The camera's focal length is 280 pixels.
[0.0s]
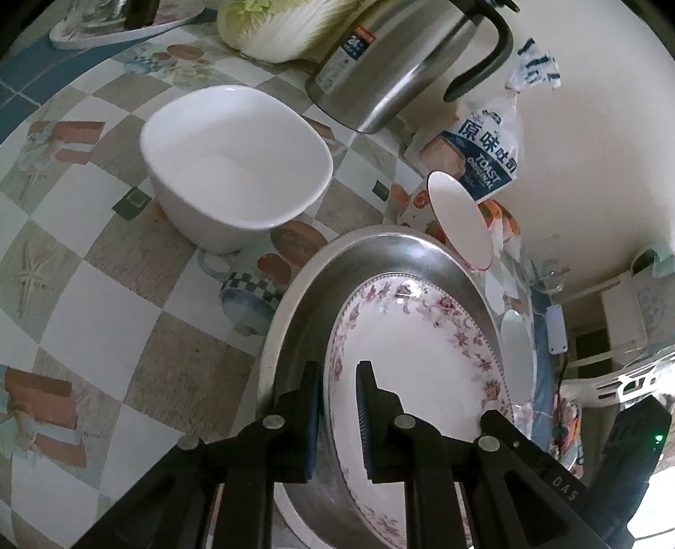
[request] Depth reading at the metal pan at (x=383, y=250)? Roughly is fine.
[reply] About 165 millimetres from the camera.
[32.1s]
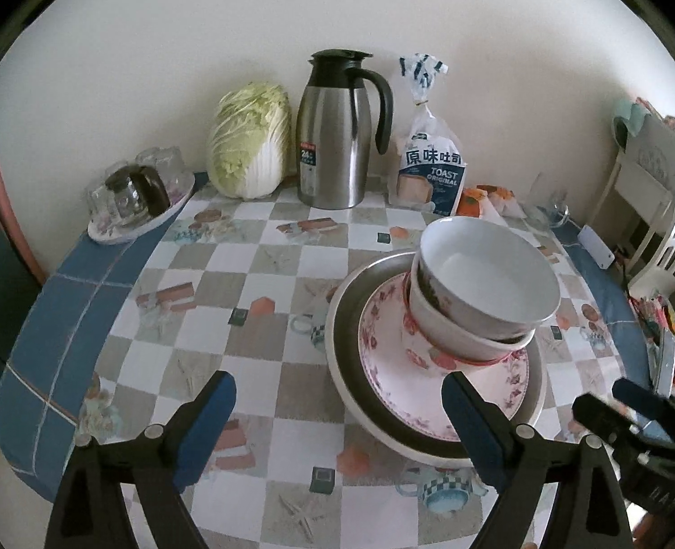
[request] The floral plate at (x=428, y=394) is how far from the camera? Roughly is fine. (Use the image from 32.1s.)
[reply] That's 225 millimetres.
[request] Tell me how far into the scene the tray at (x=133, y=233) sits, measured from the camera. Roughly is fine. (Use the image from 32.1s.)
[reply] It's 405 millimetres away.
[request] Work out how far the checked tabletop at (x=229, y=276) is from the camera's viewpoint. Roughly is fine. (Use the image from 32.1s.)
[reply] 353 millimetres or so.
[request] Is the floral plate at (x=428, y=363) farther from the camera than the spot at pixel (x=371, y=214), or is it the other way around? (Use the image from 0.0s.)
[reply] My answer is the spot at pixel (x=371, y=214).
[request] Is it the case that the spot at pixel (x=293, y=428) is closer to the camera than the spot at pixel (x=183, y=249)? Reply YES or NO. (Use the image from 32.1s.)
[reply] YES
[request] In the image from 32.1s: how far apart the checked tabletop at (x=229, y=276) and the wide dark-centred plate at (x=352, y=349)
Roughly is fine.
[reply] roughly 213 millimetres
